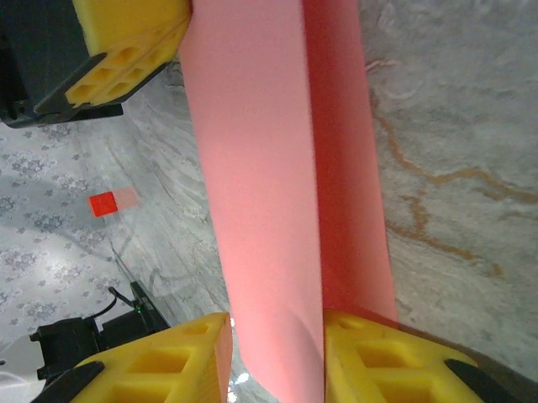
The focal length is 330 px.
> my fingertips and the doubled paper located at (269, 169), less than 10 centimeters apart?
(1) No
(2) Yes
2
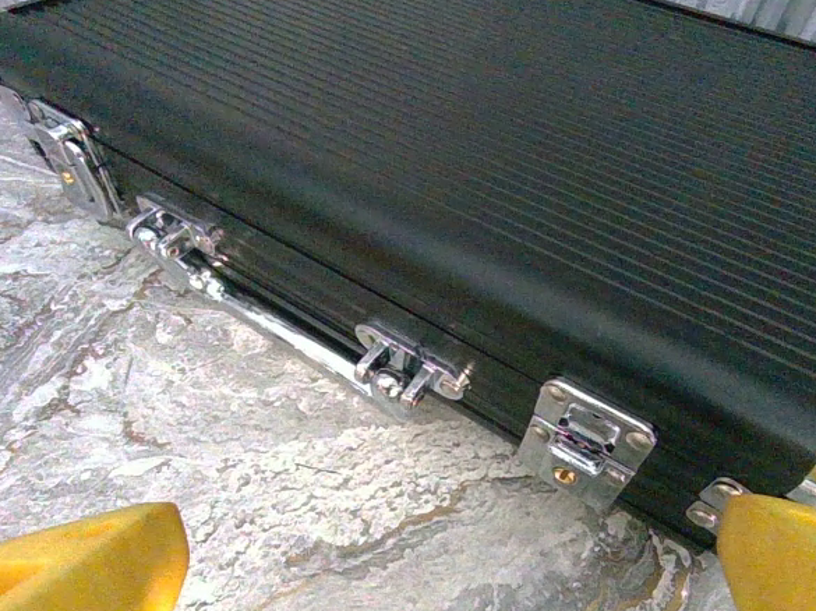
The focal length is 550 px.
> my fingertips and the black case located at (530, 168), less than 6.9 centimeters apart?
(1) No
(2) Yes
1
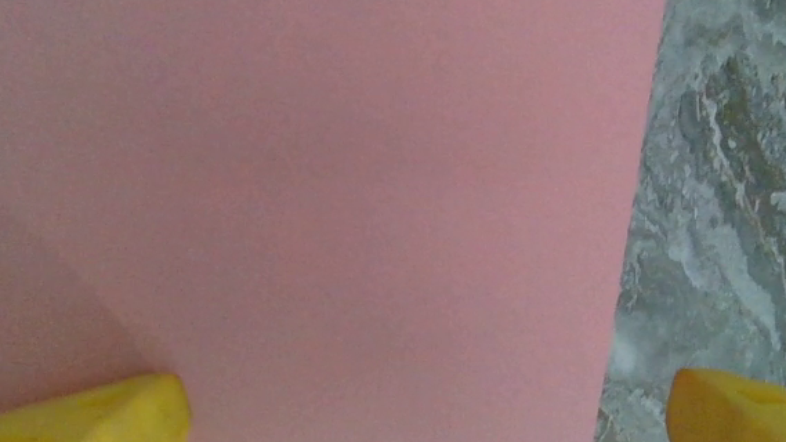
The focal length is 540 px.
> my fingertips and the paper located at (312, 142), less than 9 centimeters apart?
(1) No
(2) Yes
2
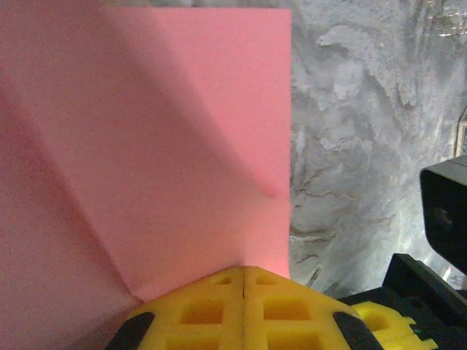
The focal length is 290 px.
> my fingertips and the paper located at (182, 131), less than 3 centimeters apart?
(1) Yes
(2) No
2
